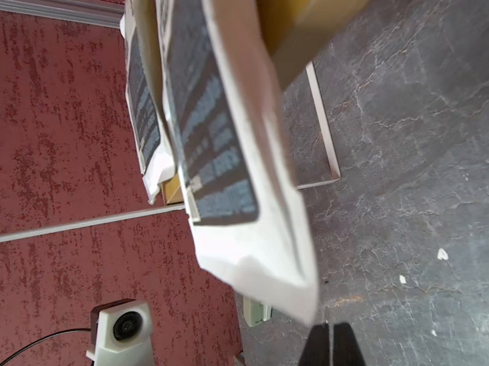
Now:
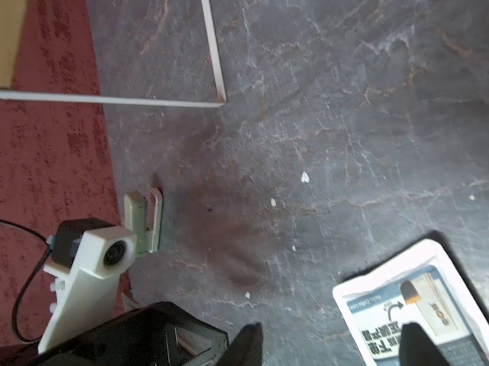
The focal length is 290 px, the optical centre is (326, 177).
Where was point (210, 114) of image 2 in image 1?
[323, 189]
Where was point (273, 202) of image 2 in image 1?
[402, 279]
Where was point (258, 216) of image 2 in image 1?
[385, 293]
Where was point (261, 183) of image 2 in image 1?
[385, 258]
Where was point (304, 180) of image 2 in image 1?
[441, 257]
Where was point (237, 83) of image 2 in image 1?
[352, 158]
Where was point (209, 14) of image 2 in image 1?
[319, 99]
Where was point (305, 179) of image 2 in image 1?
[442, 256]
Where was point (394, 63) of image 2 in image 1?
out of view
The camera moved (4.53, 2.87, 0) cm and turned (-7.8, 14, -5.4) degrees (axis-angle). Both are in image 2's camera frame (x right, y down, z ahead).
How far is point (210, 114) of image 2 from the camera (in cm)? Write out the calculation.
In image 1: (323, 189)
Lens distortion: small
With the camera's turn undone = (323, 189) rotated by (7.8, -14, 5.4) degrees = (251, 145)
Shift in x = 251 - 210 = 41 px
Pixels from centre = 251 - 326 = -75 px
Depth = (focal length · move right - pixels from centre · move ahead) / shift = (290 · 4.53 - (-75) · 0) / 41 = (1313.7 - 0) / 41 = 1313.7 / 41 = 32.0 cm
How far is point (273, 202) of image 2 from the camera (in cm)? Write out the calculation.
In image 1: (402, 279)
Lens distortion: small, but non-square pixels can throw off triangulation
Estimated depth ≈ 27.0 cm
